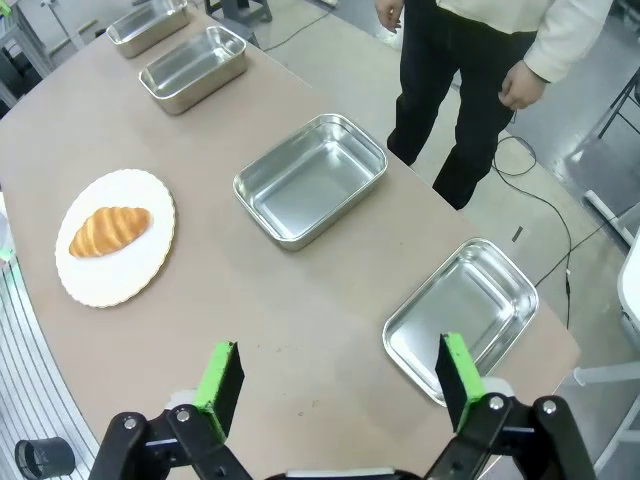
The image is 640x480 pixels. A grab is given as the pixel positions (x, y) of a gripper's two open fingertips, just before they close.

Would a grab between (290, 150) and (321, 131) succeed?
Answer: No

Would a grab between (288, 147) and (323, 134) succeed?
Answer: No

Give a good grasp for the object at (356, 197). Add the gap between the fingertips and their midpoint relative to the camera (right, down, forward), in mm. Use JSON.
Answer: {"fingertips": [[310, 222], [317, 251]], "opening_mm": 40, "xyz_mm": [-8, -13, 451]}

